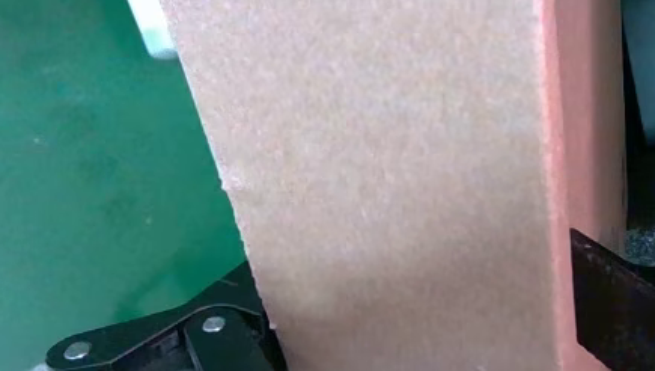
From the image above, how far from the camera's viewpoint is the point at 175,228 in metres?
1.557

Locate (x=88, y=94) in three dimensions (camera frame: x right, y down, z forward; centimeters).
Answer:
(-49.5, -19.0, 145.2)

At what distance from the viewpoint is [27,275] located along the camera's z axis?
6.260ft

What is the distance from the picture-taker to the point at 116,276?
5.731 feet

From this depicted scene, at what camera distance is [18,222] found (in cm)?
180.1

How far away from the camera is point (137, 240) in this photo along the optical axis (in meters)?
1.634

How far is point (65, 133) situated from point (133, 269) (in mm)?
371

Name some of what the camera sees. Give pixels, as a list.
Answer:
- small cardboard box (401, 202)

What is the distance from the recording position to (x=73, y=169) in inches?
63.08

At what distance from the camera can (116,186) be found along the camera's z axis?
1.565 metres

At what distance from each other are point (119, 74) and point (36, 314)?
95.1 centimetres

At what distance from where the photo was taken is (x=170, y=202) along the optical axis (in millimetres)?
1514

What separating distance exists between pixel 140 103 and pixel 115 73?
76mm

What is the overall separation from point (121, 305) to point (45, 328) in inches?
14.22

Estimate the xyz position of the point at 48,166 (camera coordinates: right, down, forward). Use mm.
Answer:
(-649, -43, 1637)
